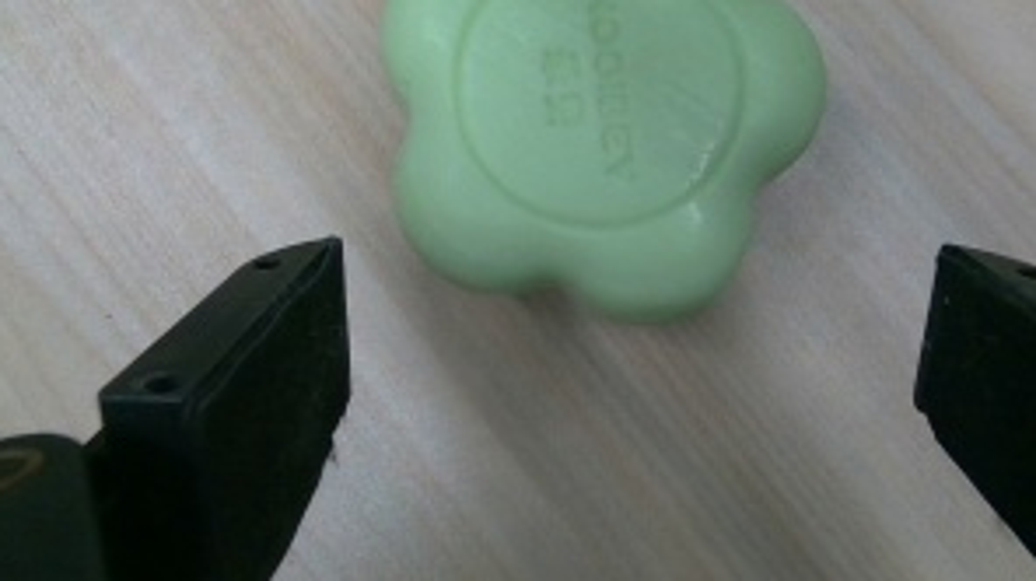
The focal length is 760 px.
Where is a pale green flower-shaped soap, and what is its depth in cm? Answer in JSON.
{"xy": [607, 75], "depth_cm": 10.2}
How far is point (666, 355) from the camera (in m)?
0.14
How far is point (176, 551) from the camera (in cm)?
6.4
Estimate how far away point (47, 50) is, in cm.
13.6
